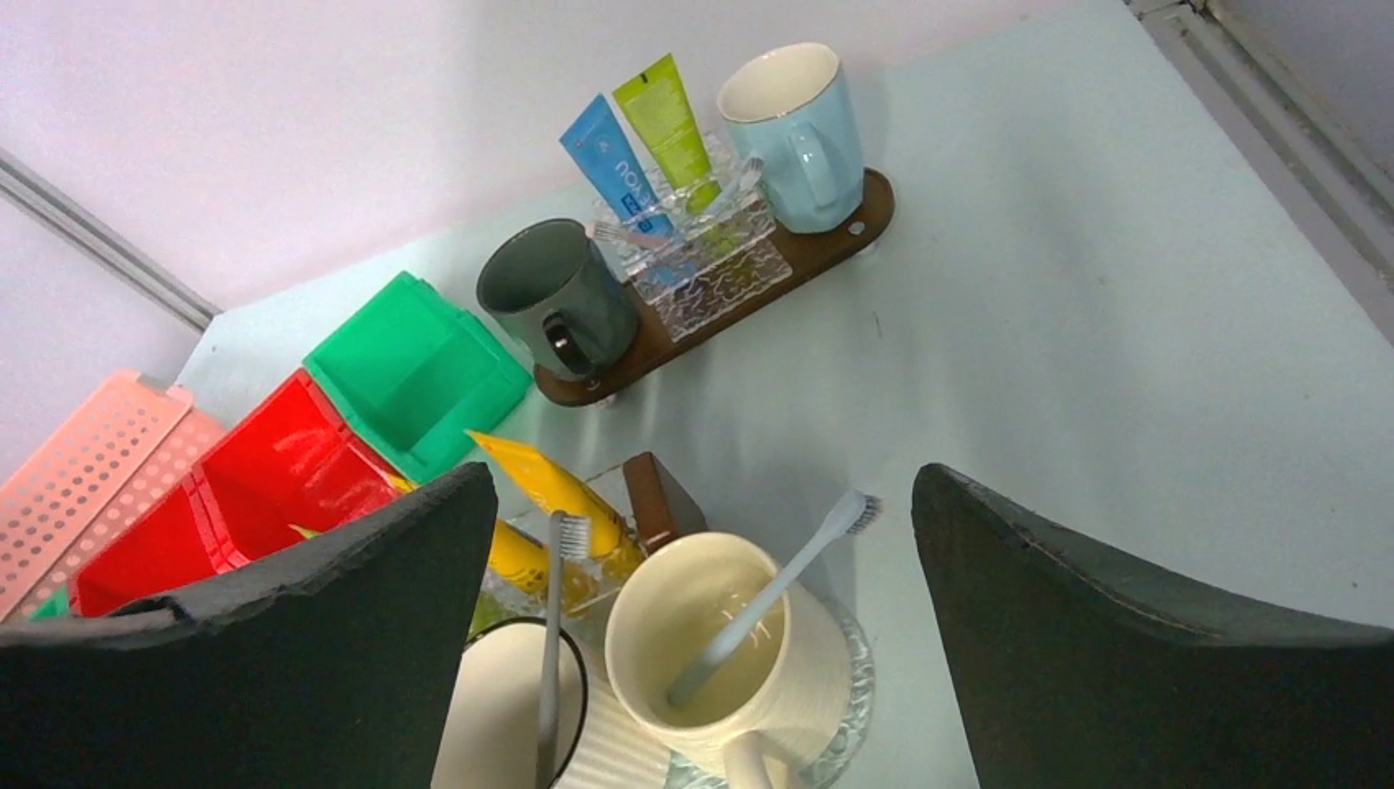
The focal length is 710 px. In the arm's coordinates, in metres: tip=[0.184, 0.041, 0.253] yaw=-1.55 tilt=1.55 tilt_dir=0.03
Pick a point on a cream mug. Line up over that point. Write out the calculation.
Cream mug: at (752, 730)
Spot straight below the gripper: (923, 734)
Offset right in the image ≈ -0.055 m
Offset up in the image ≈ -0.009 m
Image right, in the arm's axes = (cos(yaw), sin(yaw)) = (cos(-1.55), sin(-1.55)) = (0.021, -1.000)
Image up, in the arm's axes = (-sin(yaw), cos(yaw)) = (1.000, 0.021)
Move = offset right × image right + offset up × image up = -0.055 × (0.021, -1.000) + (-0.009) × (1.000, 0.021) = (-0.010, 0.055) m
Goal = tip + move = (0.184, 0.041) + (-0.010, 0.055) = (0.174, 0.096) m
Length of the move = √((-0.010)² + 0.055²) = 0.056 m
Lined up already (within 0.02 m)? 0.056 ≥ 0.02, so no
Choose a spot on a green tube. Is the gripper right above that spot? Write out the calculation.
Green tube: at (651, 97)
Spot straight below the gripper: (923, 734)
Offset right in the image ≈ -0.074 m
Offset up in the image ≈ 0.351 m
Image right, in the arm's axes = (cos(yaw), sin(yaw)) = (cos(-1.55), sin(-1.55)) = (0.021, -1.000)
Image up, in the arm's axes = (-sin(yaw), cos(yaw)) = (1.000, 0.021)
Move = offset right × image right + offset up × image up = -0.074 × (0.021, -1.000) + 0.351 × (1.000, 0.021) = (0.349, 0.081) m
Goal = tip + move = (0.184, 0.041) + (0.349, 0.081) = (0.533, 0.122) m
Length of the move = √(0.349² + 0.081²) = 0.358 m
Lined up (within 0.02 m)? 0.358 ≥ 0.02, so no
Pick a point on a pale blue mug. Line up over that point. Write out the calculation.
Pale blue mug: at (781, 99)
Spot straight below the gripper: (923, 734)
Offset right in the image ≈ -0.001 m
Offset up in the image ≈ 0.369 m
Image right, in the arm's axes = (cos(yaw), sin(yaw)) = (cos(-1.55), sin(-1.55)) = (0.021, -1.000)
Image up, in the arm's axes = (-sin(yaw), cos(yaw)) = (1.000, 0.021)
Move = offset right × image right + offset up × image up = -0.001 × (0.021, -1.000) + 0.369 × (1.000, 0.021) = (0.369, 0.009) m
Goal = tip + move = (0.184, 0.041) + (0.369, 0.009) = (0.553, 0.050) m
Length of the move = √(0.369² + 0.009²) = 0.369 m
Lined up already (within 0.02 m)? 0.369 ≥ 0.02, so no
